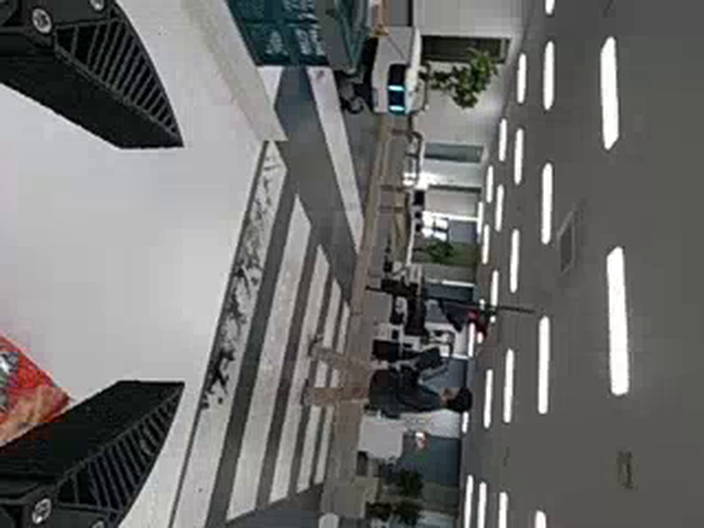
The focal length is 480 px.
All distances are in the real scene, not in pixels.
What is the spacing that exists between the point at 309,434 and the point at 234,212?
4.590 metres

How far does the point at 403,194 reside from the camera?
8074 millimetres

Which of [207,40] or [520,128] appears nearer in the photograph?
[207,40]

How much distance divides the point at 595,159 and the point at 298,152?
3565mm

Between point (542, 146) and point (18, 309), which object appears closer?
point (18, 309)

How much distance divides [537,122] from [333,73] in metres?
5.402

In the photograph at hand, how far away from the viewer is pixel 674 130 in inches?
138.01

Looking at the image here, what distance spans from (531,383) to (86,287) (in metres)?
7.314

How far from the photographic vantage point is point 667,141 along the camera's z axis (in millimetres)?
3592

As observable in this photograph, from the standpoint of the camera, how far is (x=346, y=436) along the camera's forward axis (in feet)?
22.590

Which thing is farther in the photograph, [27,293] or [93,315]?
[93,315]

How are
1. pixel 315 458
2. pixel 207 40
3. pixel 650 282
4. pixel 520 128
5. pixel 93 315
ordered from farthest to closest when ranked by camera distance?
pixel 520 128
pixel 315 458
pixel 650 282
pixel 207 40
pixel 93 315

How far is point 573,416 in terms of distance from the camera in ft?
16.395

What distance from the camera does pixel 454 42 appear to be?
412.72 inches

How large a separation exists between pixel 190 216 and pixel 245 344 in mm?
2420

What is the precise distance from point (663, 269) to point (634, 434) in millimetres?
1253

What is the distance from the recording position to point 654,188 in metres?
3.723

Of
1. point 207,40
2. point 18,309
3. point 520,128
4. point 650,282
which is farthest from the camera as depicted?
point 520,128

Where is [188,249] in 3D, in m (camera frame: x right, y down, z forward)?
(-0.208, -0.018, 0.605)

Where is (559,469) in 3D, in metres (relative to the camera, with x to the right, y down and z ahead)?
(2.281, 2.264, 5.236)

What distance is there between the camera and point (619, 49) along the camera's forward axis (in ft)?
16.164

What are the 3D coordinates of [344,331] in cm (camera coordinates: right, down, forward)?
(-10.8, 90.6, 646.4)

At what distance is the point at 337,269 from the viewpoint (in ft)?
18.191
